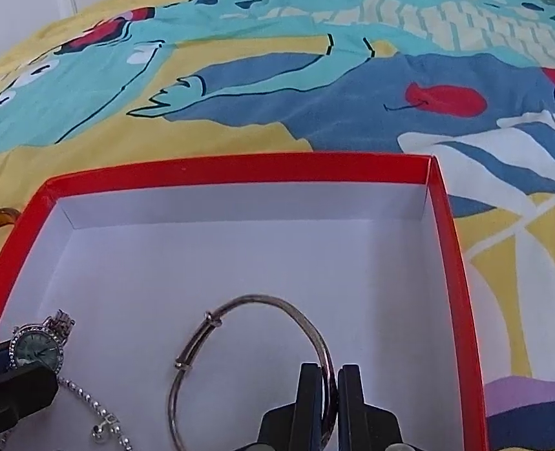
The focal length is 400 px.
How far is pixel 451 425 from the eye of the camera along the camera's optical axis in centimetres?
10.6

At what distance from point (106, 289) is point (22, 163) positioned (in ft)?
0.67

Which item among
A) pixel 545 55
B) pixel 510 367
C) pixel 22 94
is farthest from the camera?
pixel 22 94

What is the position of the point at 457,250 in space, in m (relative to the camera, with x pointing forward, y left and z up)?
(0.128, -0.062, -0.008)

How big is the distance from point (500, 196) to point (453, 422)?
12.6 cm

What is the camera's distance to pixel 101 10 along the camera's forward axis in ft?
2.69

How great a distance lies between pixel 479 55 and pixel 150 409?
0.37 metres

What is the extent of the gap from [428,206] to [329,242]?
0.05 meters

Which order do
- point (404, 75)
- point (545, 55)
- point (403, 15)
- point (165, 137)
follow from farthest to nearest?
point (403, 15) → point (545, 55) → point (404, 75) → point (165, 137)

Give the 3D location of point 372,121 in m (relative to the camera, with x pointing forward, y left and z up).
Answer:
(0.253, -0.061, 0.070)

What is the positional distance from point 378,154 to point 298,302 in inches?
2.80

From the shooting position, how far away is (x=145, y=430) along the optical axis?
136 millimetres

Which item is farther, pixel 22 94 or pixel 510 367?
pixel 22 94

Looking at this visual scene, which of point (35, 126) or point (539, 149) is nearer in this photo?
point (539, 149)

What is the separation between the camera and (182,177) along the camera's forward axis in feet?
0.61

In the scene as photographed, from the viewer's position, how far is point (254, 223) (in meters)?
0.20

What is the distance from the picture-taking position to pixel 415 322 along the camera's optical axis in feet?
0.48

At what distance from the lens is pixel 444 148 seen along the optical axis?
0.20m

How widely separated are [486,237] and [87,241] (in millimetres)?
211

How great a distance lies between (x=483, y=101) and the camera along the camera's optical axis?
0.26 meters

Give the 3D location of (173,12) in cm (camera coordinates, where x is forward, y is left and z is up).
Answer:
(55.3, 17.2, 33.8)

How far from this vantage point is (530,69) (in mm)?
288

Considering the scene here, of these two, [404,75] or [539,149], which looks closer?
[539,149]
